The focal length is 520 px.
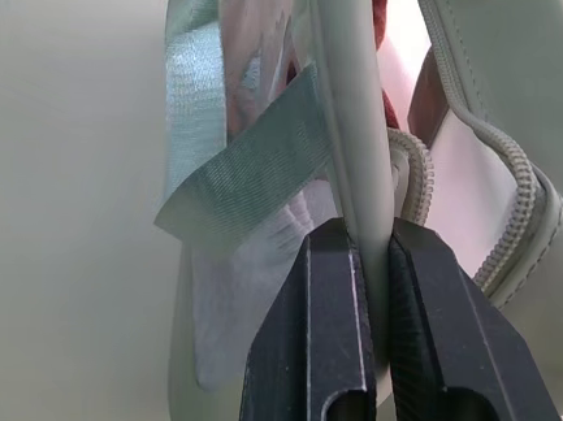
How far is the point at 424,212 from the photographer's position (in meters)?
0.094

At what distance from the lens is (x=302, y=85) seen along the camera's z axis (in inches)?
3.90

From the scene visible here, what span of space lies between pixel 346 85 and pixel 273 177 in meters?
0.029

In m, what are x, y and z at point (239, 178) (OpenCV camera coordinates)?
(-0.009, -0.008, 0.122)

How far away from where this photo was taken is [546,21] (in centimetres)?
12.6

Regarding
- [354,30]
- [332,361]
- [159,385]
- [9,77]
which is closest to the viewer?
[332,361]

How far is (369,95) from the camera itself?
0.302ft

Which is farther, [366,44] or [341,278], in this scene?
[366,44]

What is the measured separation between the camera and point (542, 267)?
91mm

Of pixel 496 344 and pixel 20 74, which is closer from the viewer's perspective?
pixel 496 344

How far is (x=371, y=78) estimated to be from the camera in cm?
9.4

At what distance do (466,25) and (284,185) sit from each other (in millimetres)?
63

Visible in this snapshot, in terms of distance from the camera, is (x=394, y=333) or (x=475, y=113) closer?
(x=394, y=333)

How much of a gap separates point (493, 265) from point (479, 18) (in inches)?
2.74

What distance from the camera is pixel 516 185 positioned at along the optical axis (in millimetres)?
95

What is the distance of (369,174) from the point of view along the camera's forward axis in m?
0.086

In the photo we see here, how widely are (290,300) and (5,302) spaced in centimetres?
17.8

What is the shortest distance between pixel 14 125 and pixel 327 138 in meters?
0.208

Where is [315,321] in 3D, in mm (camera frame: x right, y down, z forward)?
(4, 14, 65)

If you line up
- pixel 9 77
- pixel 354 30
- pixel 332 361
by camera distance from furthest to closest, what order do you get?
pixel 9 77 → pixel 354 30 → pixel 332 361

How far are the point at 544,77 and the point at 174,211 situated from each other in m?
0.100

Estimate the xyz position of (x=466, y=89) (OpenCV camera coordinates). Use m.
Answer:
(0.043, -0.029, 0.119)

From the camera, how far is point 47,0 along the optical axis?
0.974ft
